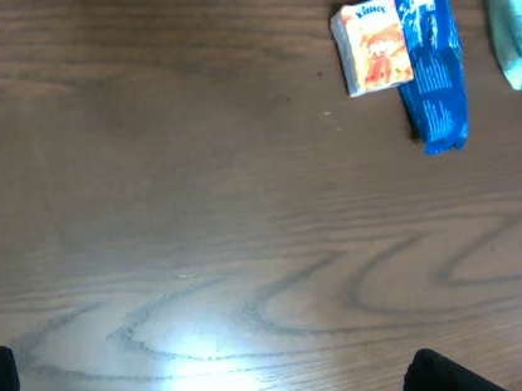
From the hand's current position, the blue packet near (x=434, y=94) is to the right.
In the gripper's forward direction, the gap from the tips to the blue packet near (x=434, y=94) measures 298mm.
